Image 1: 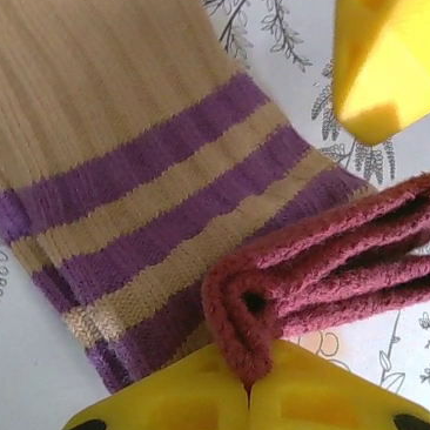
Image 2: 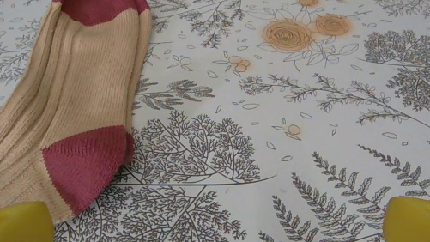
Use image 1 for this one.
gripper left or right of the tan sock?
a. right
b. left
a
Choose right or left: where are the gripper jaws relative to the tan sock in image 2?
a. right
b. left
a
